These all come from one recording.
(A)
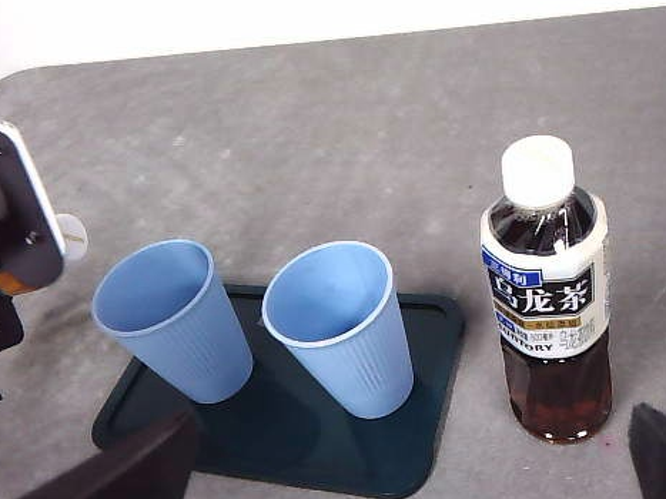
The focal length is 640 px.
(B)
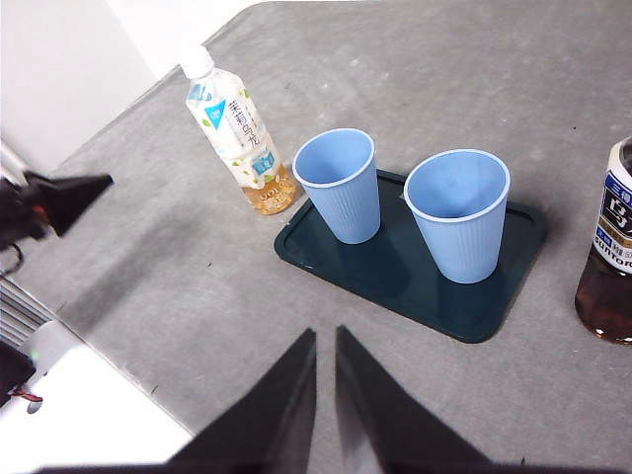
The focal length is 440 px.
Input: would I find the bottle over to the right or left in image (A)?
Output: right
